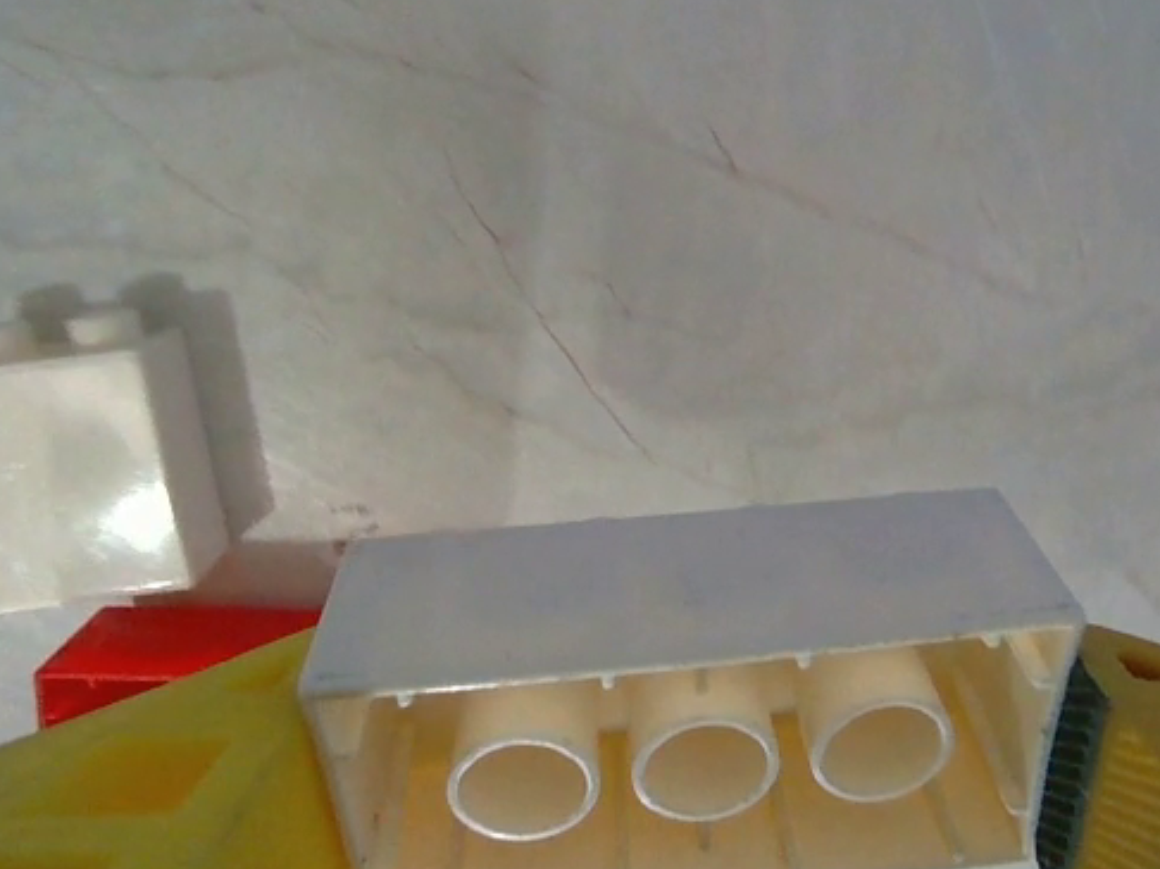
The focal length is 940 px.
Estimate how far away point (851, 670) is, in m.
0.082
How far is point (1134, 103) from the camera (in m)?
0.157
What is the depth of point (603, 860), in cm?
8.6
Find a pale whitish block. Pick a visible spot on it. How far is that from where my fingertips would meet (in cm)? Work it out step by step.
Where the fingertips would meet: at (706, 684), depth ≈ 9.3 cm
Pale whitish block: at (75, 460), depth ≈ 13.8 cm
Ahead = object depth − fingertip depth = 13.8 − 9.3 = 4.5 cm
Right of the fingertips ≈ -9.3 cm
Down from the fingertips ≈ -1.6 cm
Distance = √(ahead² + right² + down²) = √(4.5² + (-9.3)² + (-1.6)²) = 10.5 cm
